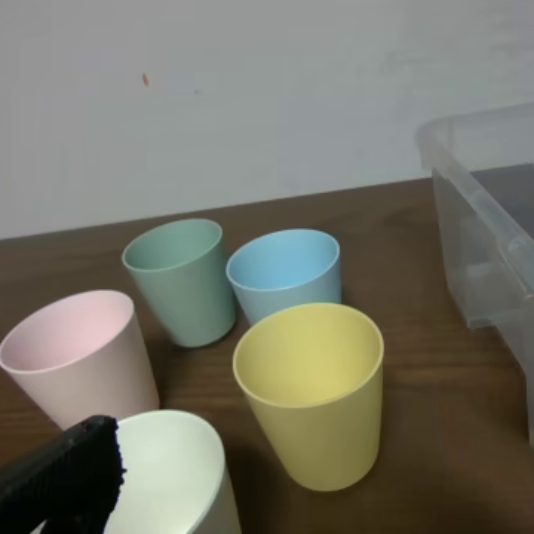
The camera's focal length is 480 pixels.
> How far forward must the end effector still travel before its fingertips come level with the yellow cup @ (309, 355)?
Looking down the gripper's axis, the fingertips are behind the yellow cup @ (309, 355) by 16.2 cm.
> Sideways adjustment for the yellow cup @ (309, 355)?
The side-to-side move that centers the gripper on the yellow cup @ (309, 355) is 1.8 cm to the left.
